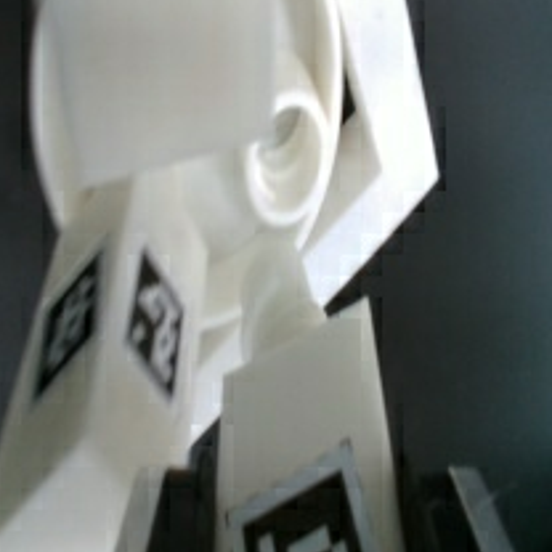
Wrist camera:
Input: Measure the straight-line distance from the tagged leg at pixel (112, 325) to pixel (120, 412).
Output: Just about 0.5in.
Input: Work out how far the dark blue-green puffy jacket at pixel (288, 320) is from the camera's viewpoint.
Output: I can't find the dark blue-green puffy jacket in this picture.
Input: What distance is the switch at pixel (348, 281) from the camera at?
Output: This photo doesn't show any switch.
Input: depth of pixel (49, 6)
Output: Its depth is about 2.5in.
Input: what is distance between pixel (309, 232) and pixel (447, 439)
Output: Around 7.3in.
